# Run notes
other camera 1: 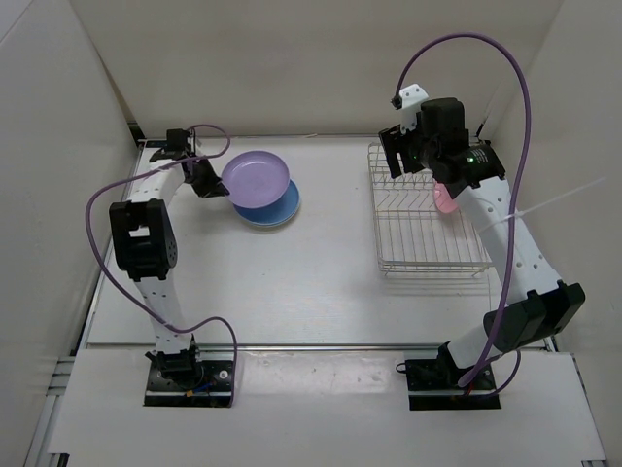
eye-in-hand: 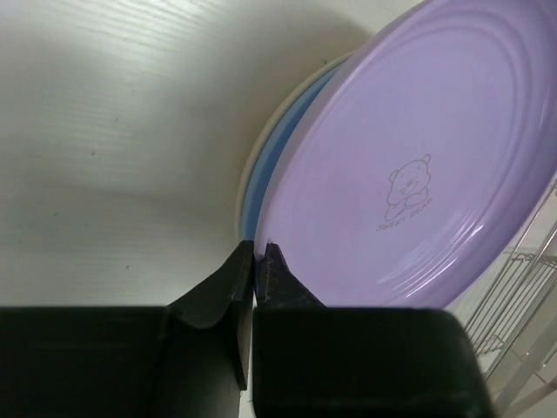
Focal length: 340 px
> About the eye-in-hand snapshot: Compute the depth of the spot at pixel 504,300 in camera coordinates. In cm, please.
roughly 56.1 cm
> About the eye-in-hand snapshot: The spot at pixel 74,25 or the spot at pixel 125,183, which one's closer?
the spot at pixel 74,25
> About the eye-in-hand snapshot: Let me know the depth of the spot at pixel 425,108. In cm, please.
roughly 16.0 cm
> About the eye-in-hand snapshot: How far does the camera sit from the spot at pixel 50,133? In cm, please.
roughly 15.2 cm
